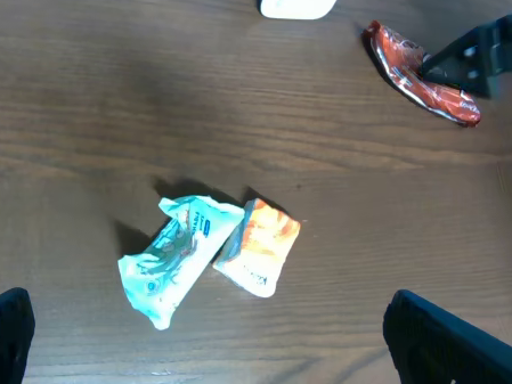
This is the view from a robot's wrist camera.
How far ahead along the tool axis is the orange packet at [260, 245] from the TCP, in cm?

19.3 centimeters

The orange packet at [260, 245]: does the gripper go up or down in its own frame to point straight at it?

Down

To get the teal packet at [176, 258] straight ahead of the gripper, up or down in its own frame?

Down

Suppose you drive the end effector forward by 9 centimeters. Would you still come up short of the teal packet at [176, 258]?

Yes

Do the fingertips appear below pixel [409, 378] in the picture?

No

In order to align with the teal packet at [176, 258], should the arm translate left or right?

Left

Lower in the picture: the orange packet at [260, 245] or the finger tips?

The finger tips

